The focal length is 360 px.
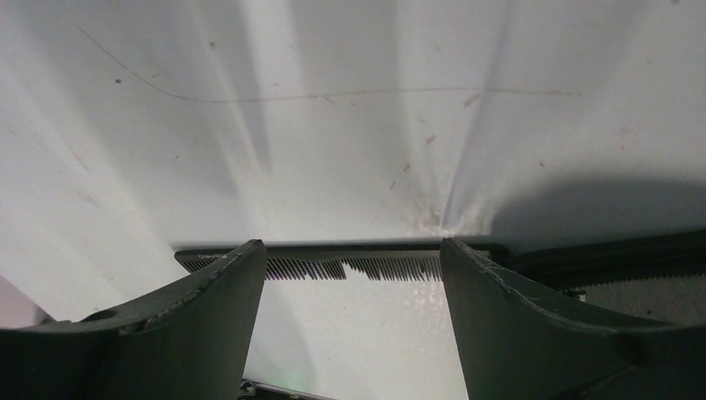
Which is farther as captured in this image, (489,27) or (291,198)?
(291,198)

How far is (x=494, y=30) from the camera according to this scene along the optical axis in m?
0.099

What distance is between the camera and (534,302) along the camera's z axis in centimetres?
8.0

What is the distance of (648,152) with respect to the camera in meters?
0.112

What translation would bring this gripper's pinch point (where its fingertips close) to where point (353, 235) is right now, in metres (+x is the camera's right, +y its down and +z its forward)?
(0.001, -0.002, 0.022)

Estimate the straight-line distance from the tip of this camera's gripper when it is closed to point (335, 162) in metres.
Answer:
0.035

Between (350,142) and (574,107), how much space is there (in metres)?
0.074

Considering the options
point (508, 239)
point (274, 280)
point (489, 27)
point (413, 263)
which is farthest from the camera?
point (274, 280)

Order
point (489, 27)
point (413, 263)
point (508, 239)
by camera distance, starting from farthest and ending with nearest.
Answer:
point (413, 263), point (508, 239), point (489, 27)

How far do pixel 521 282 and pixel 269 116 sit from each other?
102mm

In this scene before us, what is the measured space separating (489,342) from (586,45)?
0.277 feet

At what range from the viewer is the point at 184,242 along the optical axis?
209 mm

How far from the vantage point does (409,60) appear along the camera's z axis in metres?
0.110

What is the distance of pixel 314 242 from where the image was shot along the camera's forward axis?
0.595 feet

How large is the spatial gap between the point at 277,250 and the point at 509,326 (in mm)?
134

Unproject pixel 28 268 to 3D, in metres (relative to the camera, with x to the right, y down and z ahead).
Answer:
(-0.265, 0.055, 0.288)

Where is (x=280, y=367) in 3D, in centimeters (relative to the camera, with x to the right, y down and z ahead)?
(-6.6, 14.7, 31.4)

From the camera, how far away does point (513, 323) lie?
0.081 m

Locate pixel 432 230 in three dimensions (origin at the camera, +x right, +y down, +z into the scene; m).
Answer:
(0.034, 0.013, 0.157)

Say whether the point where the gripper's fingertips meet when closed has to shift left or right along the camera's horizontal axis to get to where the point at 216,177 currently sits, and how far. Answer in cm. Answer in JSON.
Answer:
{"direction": "left", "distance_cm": 6.2}

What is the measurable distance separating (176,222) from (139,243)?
0.047 meters

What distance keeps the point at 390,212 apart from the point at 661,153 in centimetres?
9.4

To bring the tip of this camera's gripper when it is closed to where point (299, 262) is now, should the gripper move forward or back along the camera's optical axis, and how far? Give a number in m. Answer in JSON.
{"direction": "forward", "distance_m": 0.046}

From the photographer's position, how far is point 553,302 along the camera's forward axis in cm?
8.0

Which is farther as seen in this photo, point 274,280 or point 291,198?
point 274,280

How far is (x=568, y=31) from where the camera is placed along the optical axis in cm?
9.5

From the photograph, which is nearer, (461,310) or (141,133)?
(461,310)
